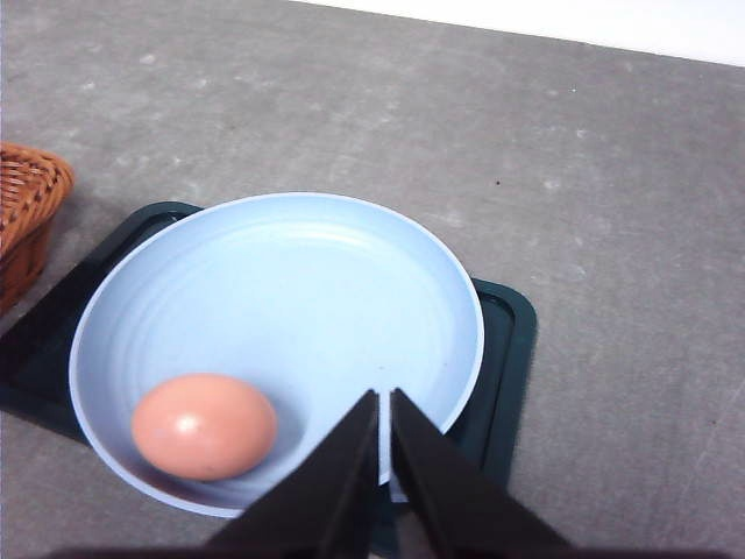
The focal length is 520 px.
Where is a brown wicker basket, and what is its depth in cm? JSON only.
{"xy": [37, 179], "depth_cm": 29.2}
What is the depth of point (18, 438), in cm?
25.0
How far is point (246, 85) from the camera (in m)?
0.489
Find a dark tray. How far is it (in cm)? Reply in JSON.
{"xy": [35, 348], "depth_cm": 28.0}
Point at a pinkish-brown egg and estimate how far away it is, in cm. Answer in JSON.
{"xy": [203, 425], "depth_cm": 20.9}
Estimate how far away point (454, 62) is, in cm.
53.4
